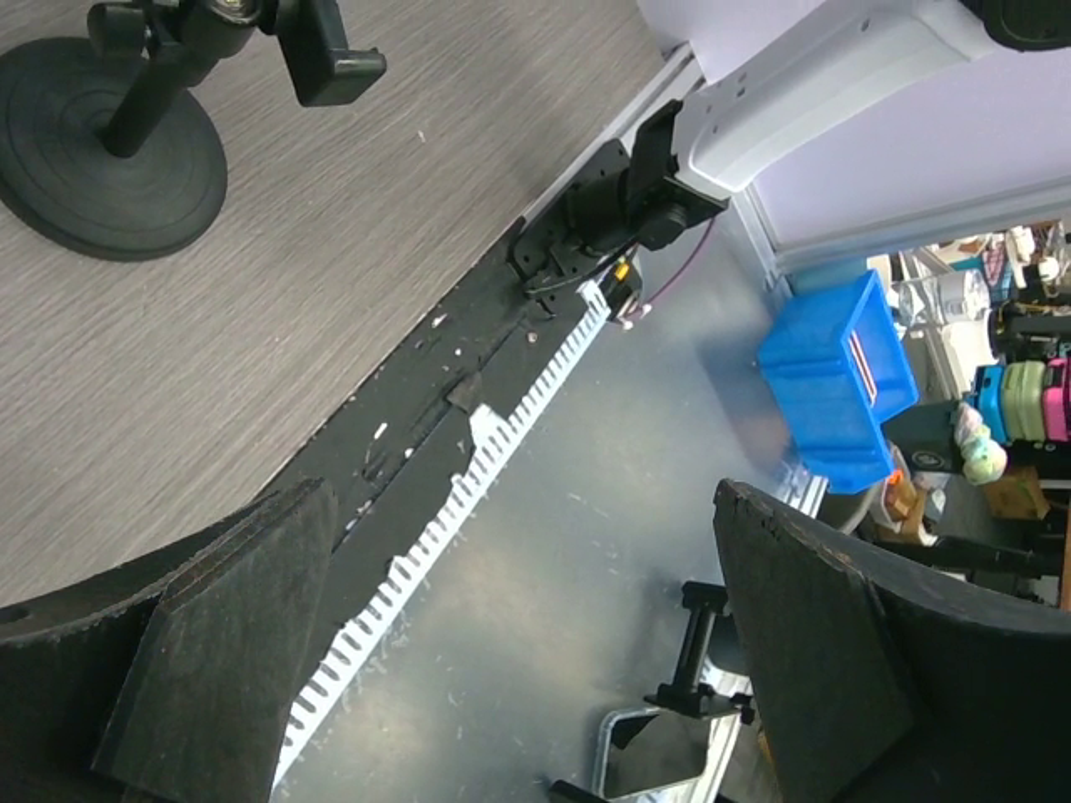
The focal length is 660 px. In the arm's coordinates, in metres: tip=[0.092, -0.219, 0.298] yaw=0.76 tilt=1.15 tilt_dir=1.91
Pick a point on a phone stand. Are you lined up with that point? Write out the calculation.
Phone stand: at (109, 143)
Going straight down, the gripper lands at: (172, 481)
Offset right in the image: about -0.046 m
Offset up in the image: about 0.166 m
Image right, in the arm's axes = (cos(yaw), sin(yaw)) = (cos(0.76), sin(0.76)) = (0.725, 0.689)
Image up, in the arm's axes = (-sin(yaw), cos(yaw)) = (-0.689, 0.725)
Move = offset right * image right + offset up * image up = -0.046 * (0.725, 0.689) + 0.166 * (-0.689, 0.725) = (-0.148, 0.089) m
New position = tip + move = (0.092, -0.219) + (-0.148, 0.089) = (-0.056, -0.130) m
Length of the move = sqrt((-0.148)^2 + 0.089^2) = 0.173 m
Lined up (within 0.02 m)? 0.173 >= 0.02, so no
